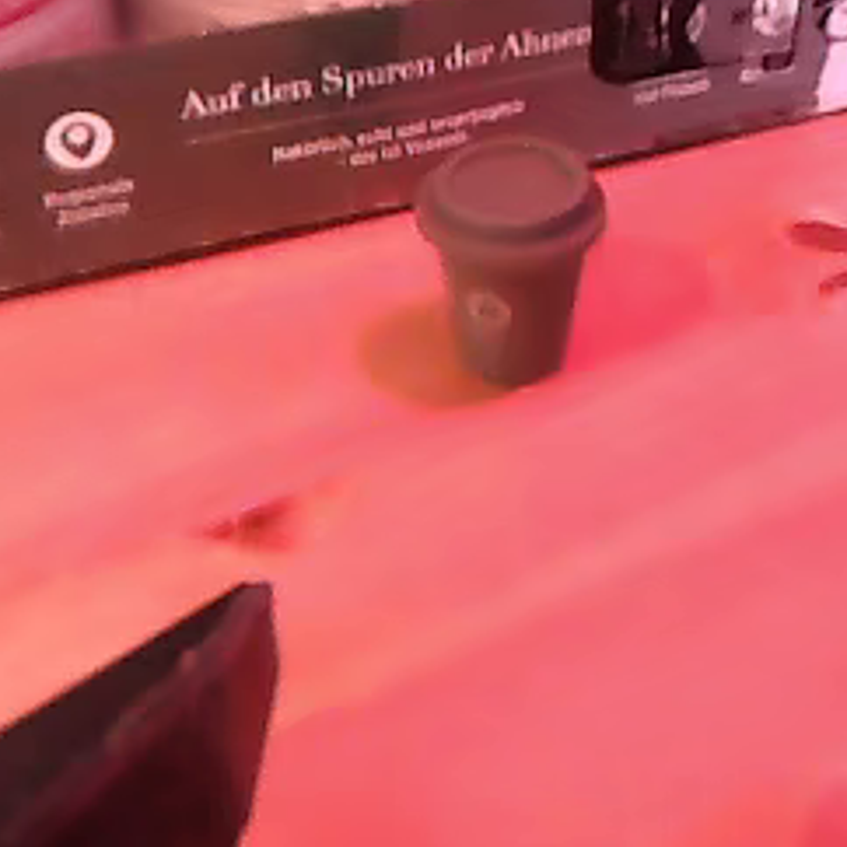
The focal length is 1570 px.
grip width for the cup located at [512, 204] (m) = 0.029
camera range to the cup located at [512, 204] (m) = 0.290
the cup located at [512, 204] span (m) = 0.047
